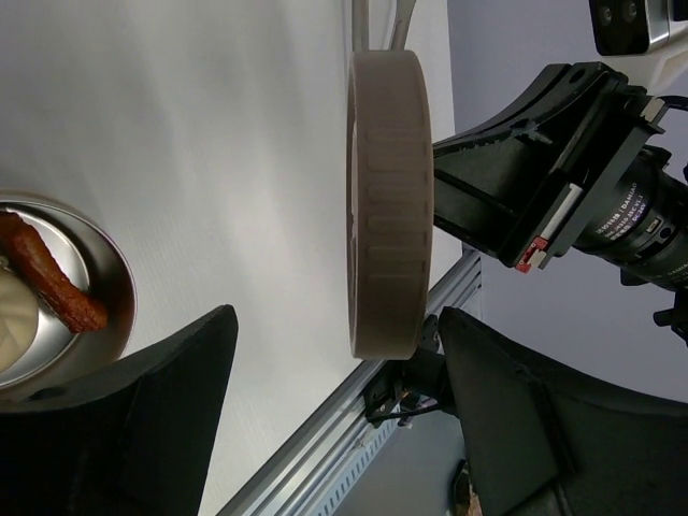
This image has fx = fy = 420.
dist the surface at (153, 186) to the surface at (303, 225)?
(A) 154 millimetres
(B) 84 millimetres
A
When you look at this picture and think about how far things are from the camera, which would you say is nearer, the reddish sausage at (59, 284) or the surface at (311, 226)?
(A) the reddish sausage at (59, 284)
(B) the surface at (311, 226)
A
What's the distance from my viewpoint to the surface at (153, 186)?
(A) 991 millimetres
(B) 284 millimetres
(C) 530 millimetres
B
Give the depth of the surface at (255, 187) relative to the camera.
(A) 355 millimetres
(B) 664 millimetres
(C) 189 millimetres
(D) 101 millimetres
A
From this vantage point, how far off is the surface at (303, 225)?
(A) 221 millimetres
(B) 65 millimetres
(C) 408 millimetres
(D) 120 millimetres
C
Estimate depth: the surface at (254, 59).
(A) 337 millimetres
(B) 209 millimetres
A
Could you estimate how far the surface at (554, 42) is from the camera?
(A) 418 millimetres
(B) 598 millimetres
B
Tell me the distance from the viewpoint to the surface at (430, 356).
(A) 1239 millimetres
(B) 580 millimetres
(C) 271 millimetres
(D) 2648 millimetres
B
